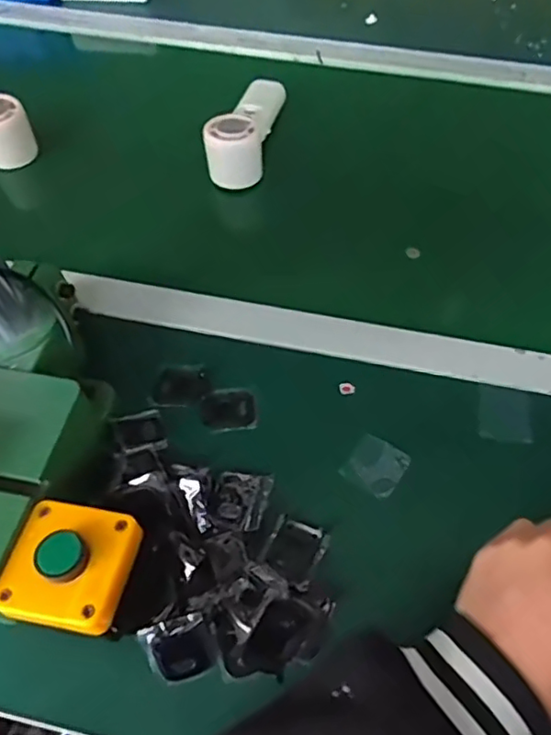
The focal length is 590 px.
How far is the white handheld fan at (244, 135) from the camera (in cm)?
63.4
